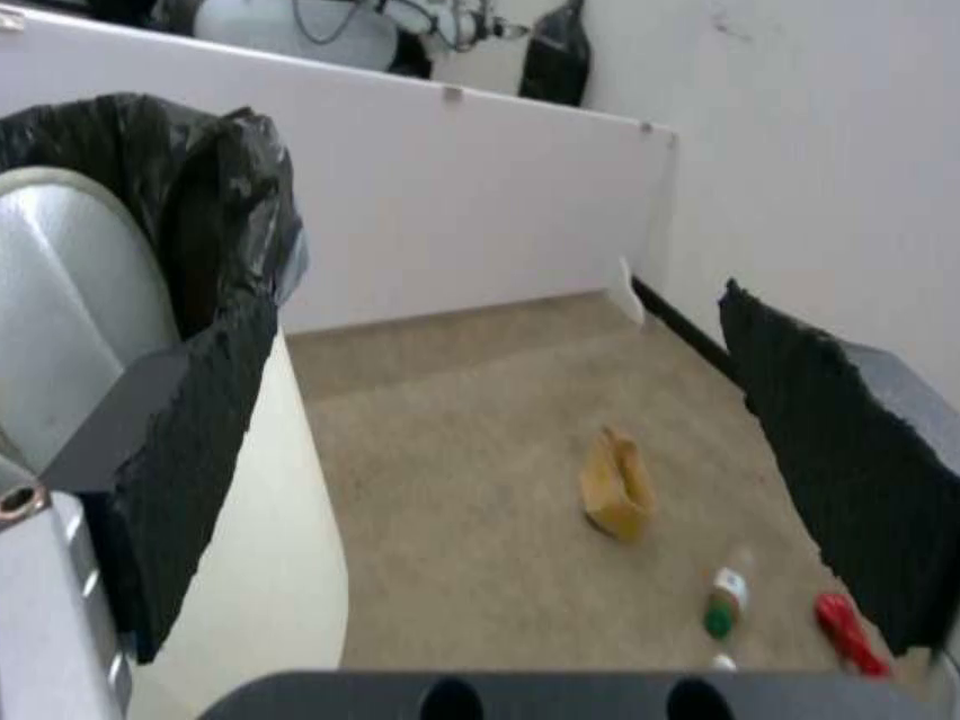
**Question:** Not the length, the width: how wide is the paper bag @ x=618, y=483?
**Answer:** It's about 14.1 centimetres across.

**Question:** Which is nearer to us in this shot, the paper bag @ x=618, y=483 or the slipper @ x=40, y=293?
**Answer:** It looks like the slipper is nearer.

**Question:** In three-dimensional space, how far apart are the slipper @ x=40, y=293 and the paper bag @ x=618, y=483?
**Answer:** Just about 87.5 centimetres.

